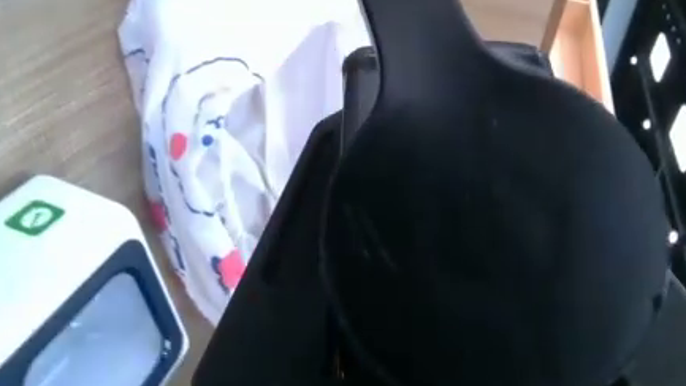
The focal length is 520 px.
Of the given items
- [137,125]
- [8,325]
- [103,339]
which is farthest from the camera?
[137,125]

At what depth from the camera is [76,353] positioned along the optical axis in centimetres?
22.9

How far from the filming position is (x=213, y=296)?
356 millimetres

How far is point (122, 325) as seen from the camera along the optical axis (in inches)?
10.05

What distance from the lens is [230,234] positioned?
1.006 feet

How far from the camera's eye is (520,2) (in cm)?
66.2

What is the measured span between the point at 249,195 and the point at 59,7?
13.3 cm

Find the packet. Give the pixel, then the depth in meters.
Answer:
[232, 48], 0.277 meters

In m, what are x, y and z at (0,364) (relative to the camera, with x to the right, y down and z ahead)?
(-0.120, 0.060, 0.195)

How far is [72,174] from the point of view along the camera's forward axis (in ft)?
0.919

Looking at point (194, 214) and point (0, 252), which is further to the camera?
point (194, 214)

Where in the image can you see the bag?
(236, 111)

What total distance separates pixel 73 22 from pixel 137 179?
0.109 metres

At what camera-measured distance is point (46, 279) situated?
0.209 meters

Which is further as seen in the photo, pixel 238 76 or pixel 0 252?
pixel 238 76

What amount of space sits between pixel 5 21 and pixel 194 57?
83 mm

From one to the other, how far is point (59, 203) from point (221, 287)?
4.85 inches

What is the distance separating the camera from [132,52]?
0.949ft

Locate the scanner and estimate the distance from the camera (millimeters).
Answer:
(38, 333), 208 millimeters

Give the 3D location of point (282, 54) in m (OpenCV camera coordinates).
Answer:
(-0.034, -0.081, 0.298)
